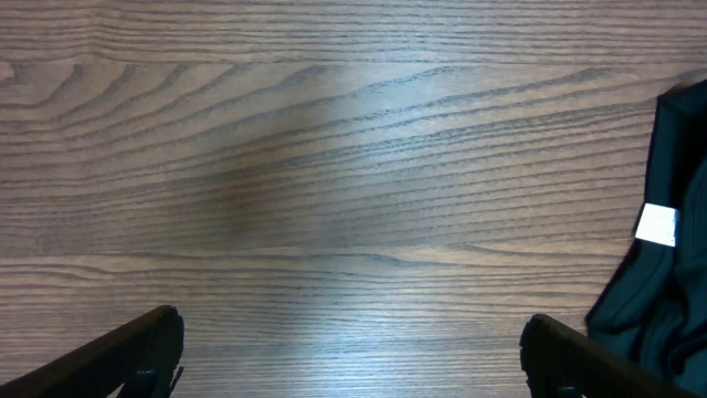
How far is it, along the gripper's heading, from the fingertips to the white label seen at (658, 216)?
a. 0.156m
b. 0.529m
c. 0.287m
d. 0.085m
a.
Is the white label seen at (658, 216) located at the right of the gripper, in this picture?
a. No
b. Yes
b.
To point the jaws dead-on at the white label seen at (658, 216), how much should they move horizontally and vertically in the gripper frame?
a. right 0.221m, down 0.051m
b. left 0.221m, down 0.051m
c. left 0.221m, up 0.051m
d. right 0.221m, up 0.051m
a.
